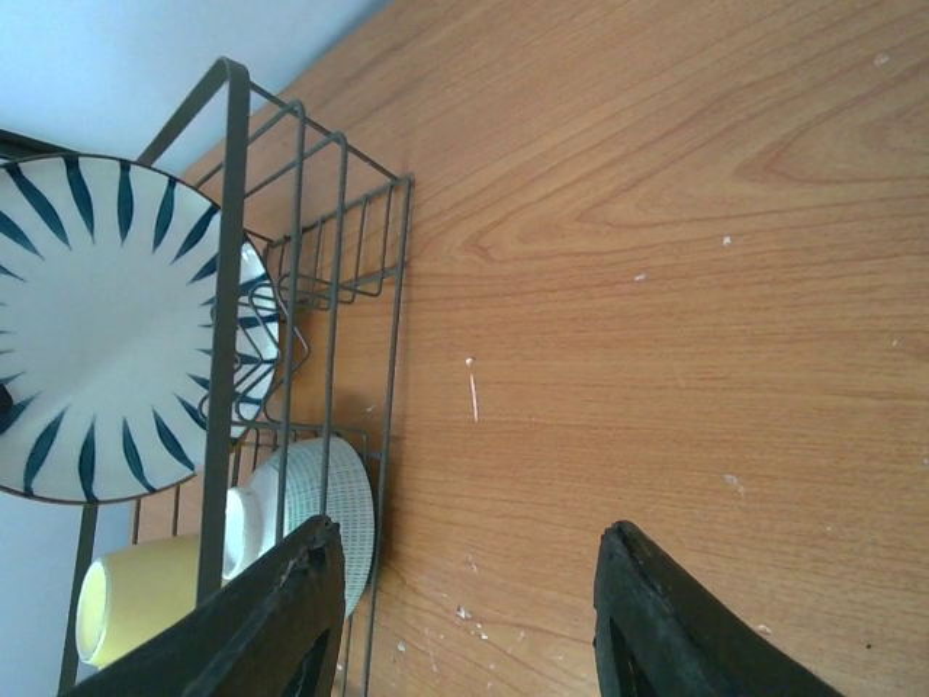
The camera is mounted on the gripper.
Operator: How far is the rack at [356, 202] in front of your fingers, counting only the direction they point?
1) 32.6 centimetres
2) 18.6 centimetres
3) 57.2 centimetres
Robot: 1)
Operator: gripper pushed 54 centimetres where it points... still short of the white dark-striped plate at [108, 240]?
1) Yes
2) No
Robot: 2)
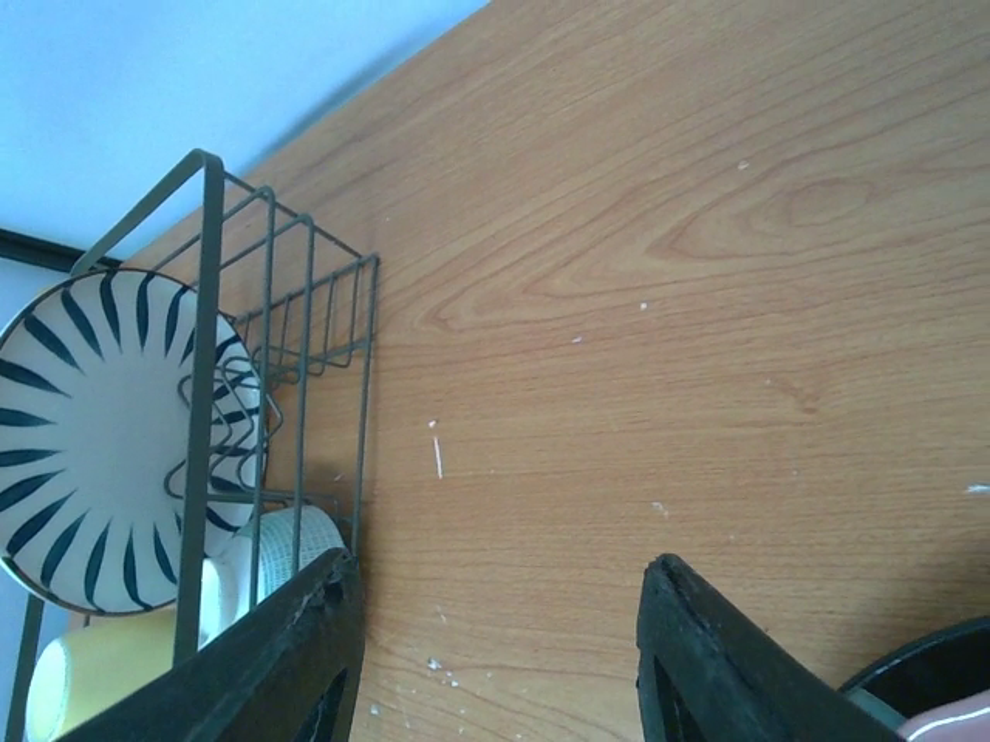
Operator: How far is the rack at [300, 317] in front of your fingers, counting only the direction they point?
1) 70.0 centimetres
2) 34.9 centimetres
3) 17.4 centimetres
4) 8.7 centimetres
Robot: 2)
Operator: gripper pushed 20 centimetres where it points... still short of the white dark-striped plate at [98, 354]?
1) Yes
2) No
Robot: 1)
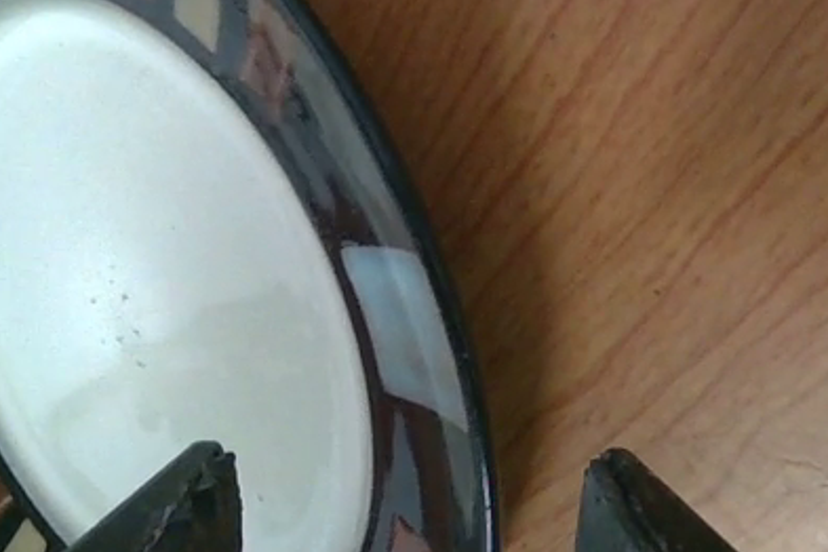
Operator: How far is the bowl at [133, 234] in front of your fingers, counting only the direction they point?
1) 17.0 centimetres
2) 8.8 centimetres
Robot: 2)
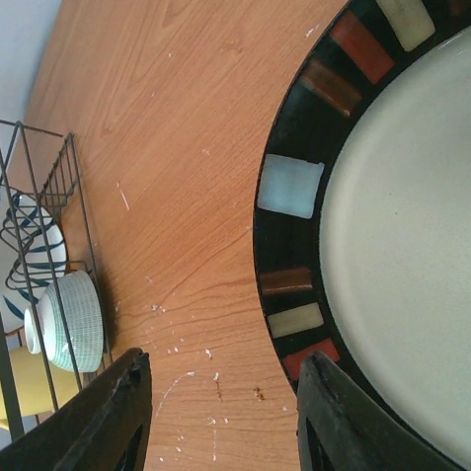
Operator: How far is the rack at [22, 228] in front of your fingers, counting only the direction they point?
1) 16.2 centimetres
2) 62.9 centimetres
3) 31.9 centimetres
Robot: 3)
